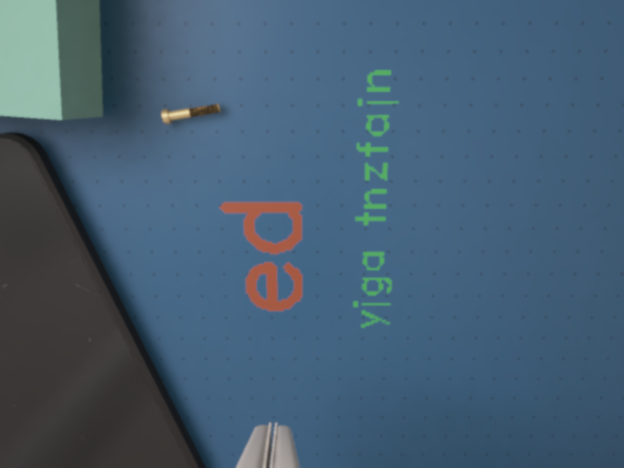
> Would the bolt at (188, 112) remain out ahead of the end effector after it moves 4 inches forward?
No
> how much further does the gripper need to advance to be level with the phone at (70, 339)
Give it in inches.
Roughly 1.4 inches
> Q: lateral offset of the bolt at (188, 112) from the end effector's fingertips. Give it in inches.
Left 1.1 inches
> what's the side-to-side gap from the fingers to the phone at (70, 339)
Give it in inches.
Left 2.8 inches
